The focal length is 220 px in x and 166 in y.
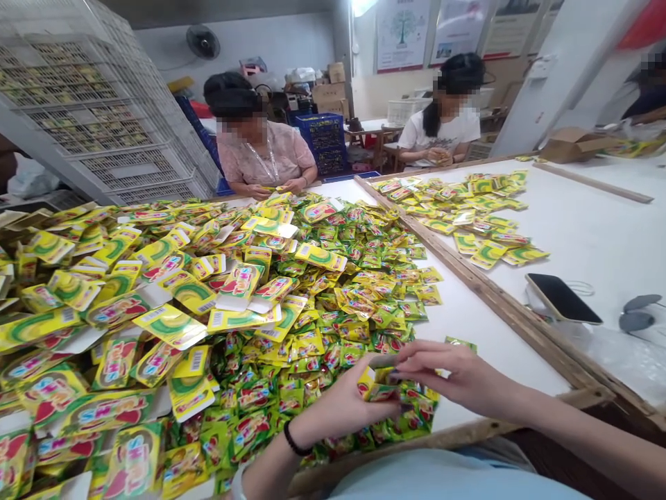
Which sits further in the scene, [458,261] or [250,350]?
[458,261]

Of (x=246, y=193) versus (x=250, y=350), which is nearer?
(x=250, y=350)

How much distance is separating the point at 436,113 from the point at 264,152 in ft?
3.140

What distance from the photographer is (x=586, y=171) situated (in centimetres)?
99.1

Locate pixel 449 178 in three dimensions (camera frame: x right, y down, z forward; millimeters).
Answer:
(598, -489, 1113)

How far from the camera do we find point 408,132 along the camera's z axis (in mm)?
1222

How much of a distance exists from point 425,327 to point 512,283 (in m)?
0.286

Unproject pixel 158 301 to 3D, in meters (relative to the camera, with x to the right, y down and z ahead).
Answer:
(-0.326, 0.128, 0.412)

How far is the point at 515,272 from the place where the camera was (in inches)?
22.86

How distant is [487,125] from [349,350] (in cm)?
508.6

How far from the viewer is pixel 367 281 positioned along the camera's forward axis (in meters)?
0.515

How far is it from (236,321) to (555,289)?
652 mm

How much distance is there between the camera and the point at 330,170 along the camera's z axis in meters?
3.021

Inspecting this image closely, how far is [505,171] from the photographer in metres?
1.091

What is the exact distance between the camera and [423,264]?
0.622 meters

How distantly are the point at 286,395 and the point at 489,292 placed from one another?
0.495m

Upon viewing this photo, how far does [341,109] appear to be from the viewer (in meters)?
3.729

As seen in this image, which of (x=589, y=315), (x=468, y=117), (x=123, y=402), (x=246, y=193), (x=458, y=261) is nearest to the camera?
(x=123, y=402)

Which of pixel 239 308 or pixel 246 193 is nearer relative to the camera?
pixel 239 308

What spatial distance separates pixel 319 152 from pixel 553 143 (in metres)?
2.326

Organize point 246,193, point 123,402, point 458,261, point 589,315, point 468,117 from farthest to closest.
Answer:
point 468,117 > point 246,193 > point 458,261 > point 589,315 > point 123,402

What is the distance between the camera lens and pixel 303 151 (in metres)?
1.063

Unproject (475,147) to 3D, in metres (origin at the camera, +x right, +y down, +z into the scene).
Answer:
(1.894, -1.811, 2.860)
